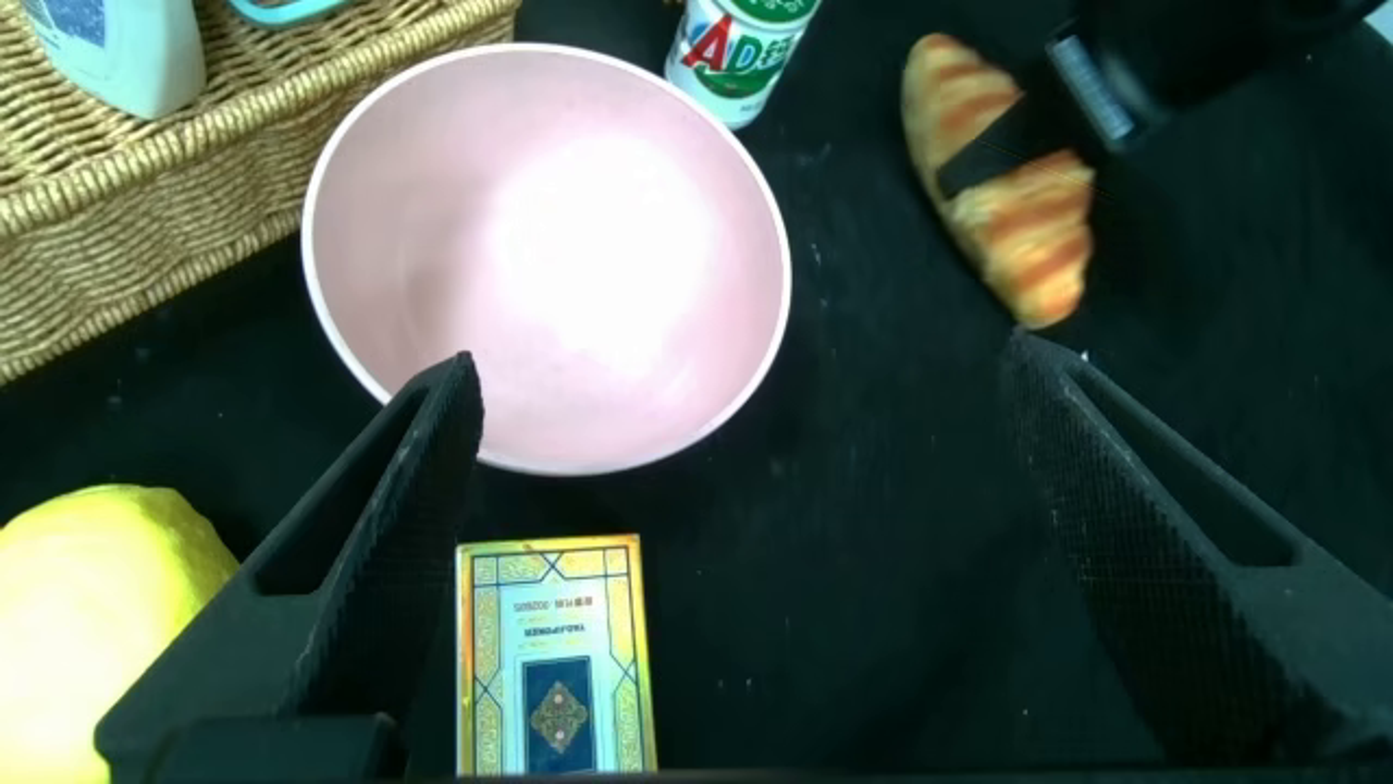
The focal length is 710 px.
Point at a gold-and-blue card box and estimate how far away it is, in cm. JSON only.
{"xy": [553, 682], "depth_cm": 22.1}
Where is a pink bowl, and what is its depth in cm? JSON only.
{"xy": [545, 225], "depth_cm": 27.8}
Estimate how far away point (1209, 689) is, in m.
0.074
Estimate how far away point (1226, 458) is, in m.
0.353
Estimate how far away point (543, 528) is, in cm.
25.1
